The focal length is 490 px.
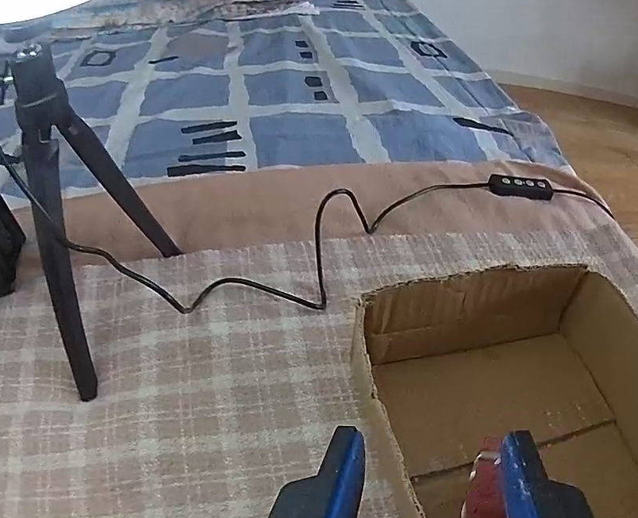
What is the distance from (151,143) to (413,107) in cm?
33.3

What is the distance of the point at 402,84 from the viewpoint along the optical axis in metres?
0.681

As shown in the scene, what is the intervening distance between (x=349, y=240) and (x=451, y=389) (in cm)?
14.9

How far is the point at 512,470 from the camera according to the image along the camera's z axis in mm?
91

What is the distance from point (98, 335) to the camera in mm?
306

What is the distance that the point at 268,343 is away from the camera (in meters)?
0.309

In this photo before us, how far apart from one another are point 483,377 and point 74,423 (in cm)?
25.7

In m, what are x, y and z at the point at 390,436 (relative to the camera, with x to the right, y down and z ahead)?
(0.029, 0.075, 0.196)

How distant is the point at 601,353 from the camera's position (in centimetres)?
27.8

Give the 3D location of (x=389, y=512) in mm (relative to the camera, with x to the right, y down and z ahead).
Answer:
(32, 131, 228)

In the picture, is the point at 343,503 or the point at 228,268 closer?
the point at 343,503

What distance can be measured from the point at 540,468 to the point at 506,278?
0.673 feet

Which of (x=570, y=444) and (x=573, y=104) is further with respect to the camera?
(x=573, y=104)

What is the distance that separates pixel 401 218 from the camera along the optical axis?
1.330ft

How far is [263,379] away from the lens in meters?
0.288

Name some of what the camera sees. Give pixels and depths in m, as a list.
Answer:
- watch (482, 507): 0.193 m
- tripod (59, 232): 0.251 m

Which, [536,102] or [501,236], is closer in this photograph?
[501,236]

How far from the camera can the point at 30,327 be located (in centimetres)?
30.9
